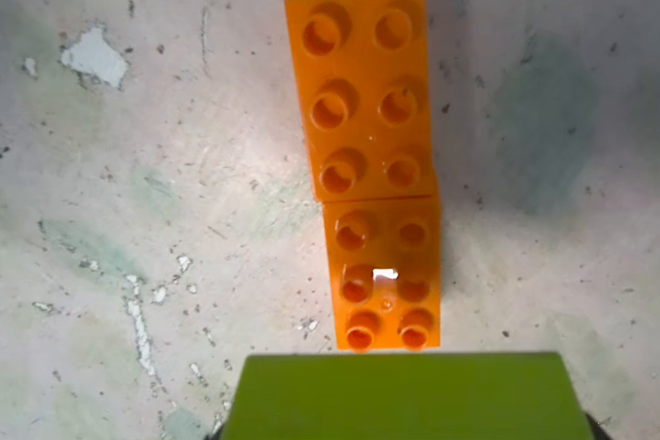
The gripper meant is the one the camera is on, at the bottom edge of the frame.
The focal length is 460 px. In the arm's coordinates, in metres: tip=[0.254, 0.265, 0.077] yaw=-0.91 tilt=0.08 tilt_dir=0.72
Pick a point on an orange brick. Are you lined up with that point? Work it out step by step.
Orange brick: at (380, 234)
Going straight down, the gripper lands at: (396, 435)
Gap right in the picture ~ -0.004 m
Gap up in the picture ~ 0.024 m
Picture right, in the arm's axes = (cos(yaw), sin(yaw)) = (cos(-0.91), sin(-0.91)) = (0.614, -0.790)
Picture up, in the arm's axes = (-sin(yaw), cos(yaw)) = (0.790, 0.614)
Move = gap right * picture right + gap up * picture up = -0.004 * (0.614, -0.790) + 0.024 * (0.790, 0.614) = (0.017, 0.018) m
Goal = tip + move = (0.254, 0.265) + (0.017, 0.018) = (0.271, 0.283) m
Distance to move = sqrt(0.017**2 + 0.018**2) = 0.025 m
Lined up (within 0.02 m)? 0.025 >= 0.02, so no
